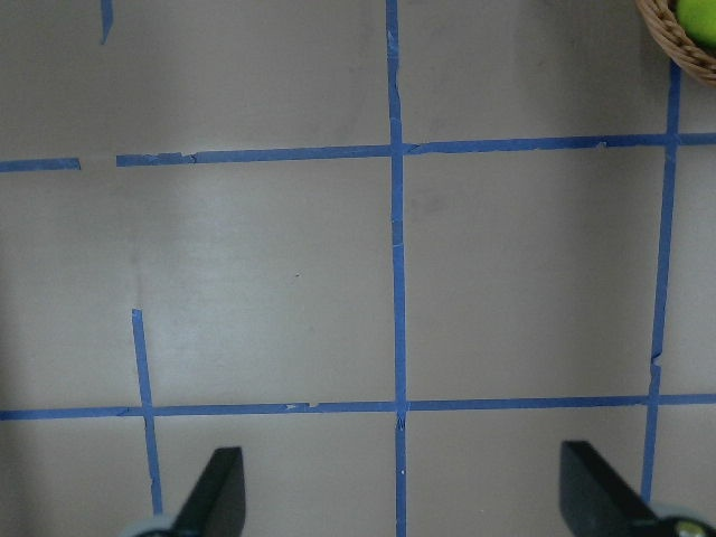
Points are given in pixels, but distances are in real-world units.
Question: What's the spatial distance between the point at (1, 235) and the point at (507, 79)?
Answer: 475 mm

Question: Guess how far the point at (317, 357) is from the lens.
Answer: 490 mm

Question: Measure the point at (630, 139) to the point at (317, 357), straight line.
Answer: 338 mm

